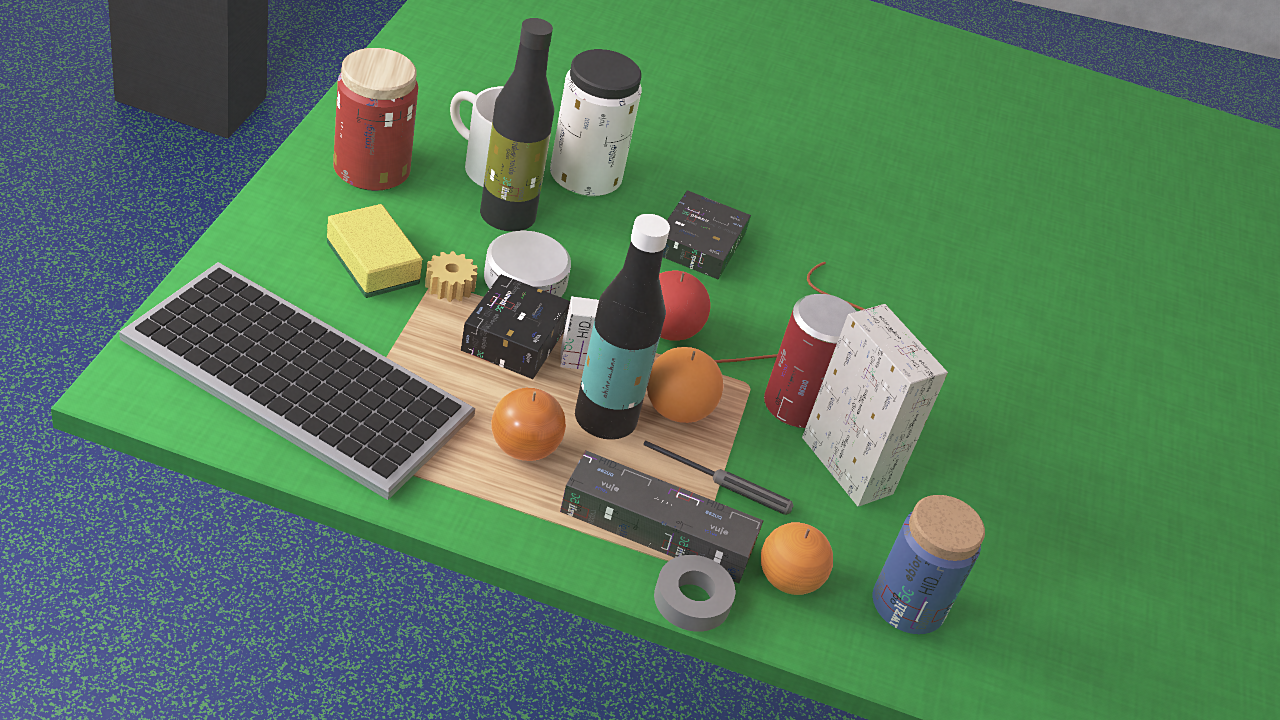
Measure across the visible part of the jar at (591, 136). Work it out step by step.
True size ~ 15.7 cm
Edges: (579, 194), (610, 51)
Size in the image = sqrt((610 - 579)**2 + (194 - 51)**2) = 146 px
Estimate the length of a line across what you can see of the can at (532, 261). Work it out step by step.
True size ~ 8.3 cm
Edges: (486, 257), (570, 266)
Size in the image = sqrt((570 - 486)**2 + (266 - 257)**2) = 84 px
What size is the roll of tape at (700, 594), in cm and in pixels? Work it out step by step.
True size ~ 6.5 cm
Edges: (657, 580), (731, 605)
Size in the image = sqrt((731 - 657)**2 + (605 - 580)**2) = 78 px
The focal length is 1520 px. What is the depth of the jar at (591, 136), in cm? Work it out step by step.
Depth = focal length * true size / size in the image = 1520 * 15.7 / 146 = 163.5 cm
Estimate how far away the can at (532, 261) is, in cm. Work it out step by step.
Depth = focal length * true size / size in the image = 1520 * 8.3 / 84 = 150.2 cm
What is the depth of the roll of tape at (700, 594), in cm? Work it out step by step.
Depth = focal length * true size / size in the image = 1520 * 6.5 / 78 = 126.7 cm
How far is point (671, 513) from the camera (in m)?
1.298
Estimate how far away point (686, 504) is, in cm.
130.9
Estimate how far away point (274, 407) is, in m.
1.330
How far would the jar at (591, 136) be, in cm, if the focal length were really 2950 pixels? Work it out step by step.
Depth = focal length * true size / size in the image = 2950 * 15.7 / 146 = 317.2 cm
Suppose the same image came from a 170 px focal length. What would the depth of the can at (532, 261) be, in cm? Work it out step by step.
Depth = focal length * true size / size in the image = 170 * 8.3 / 84 = 16.8 cm
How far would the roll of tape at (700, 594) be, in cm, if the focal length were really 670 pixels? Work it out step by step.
Depth = focal length * true size / size in the image = 670 * 6.5 / 78 = 55.8 cm
